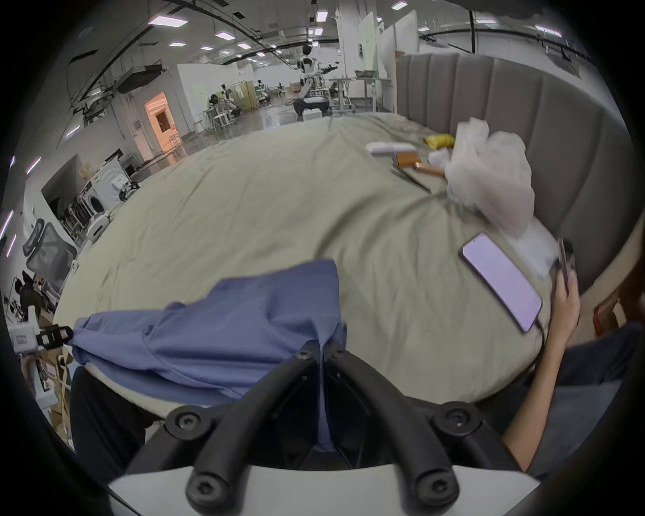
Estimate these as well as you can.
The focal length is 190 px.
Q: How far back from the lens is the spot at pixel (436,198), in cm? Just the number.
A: 32.7
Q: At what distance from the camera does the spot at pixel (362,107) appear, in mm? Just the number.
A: 3335
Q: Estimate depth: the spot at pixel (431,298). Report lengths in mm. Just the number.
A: 208
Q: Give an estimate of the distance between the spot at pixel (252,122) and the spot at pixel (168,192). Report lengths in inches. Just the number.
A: 183.9
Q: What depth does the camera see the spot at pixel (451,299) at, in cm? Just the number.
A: 20.3
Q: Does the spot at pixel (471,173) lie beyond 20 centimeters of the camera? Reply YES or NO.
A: YES
